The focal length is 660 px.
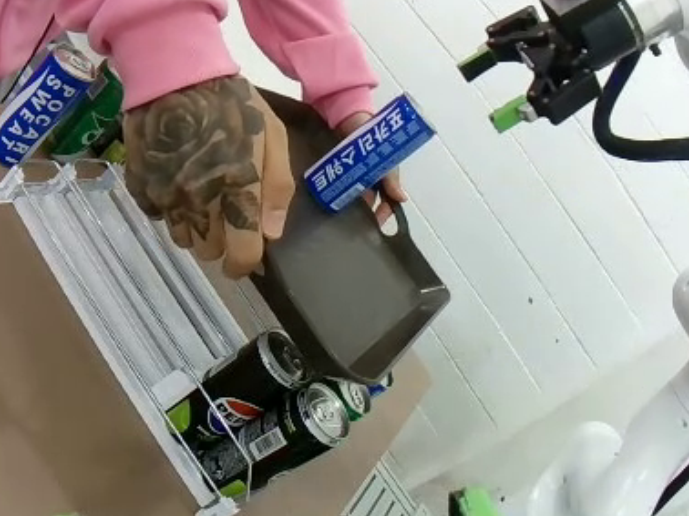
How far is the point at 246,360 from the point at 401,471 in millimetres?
1890

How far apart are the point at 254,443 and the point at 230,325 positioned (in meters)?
0.241

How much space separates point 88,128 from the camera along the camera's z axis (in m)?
0.661

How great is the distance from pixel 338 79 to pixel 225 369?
1.305 feet

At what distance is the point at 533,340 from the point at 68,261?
172.2cm

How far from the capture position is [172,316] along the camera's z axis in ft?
2.213

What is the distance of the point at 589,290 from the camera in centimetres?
198.0

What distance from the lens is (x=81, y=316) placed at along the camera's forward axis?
568 millimetres

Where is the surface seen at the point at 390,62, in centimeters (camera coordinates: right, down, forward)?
(15.9, -64.8, 213.2)

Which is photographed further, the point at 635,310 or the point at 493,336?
the point at 493,336

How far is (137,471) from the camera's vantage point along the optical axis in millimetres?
520

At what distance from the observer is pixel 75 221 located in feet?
2.085

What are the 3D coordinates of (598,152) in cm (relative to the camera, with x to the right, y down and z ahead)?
(78.7, -33.4, 193.3)

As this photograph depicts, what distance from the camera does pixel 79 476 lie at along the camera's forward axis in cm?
46.8

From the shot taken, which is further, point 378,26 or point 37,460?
point 378,26

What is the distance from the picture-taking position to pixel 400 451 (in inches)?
89.13

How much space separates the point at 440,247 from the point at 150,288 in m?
1.554

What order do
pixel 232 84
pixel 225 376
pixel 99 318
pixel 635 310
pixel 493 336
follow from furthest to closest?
pixel 493 336 > pixel 635 310 > pixel 99 318 > pixel 225 376 > pixel 232 84

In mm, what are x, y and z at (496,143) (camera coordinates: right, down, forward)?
(482, -366, 2040)

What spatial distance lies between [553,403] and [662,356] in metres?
0.391

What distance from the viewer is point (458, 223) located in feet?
6.913

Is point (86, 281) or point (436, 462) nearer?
point (86, 281)

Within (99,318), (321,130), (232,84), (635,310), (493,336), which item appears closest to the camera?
(232,84)
